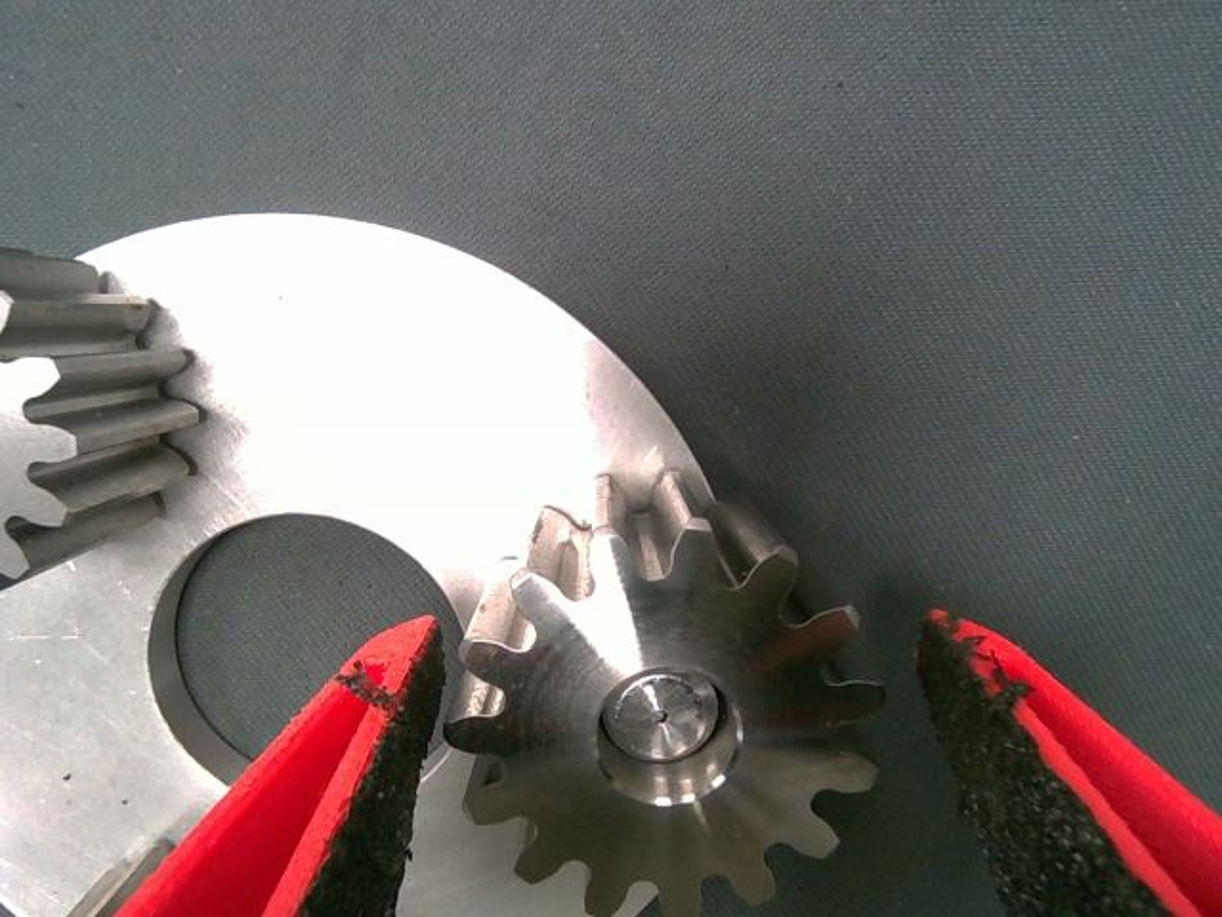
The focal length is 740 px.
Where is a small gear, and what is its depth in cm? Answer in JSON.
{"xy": [652, 711], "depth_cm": 8.7}
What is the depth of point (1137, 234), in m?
0.115
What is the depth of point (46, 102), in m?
0.105
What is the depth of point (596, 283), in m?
0.113
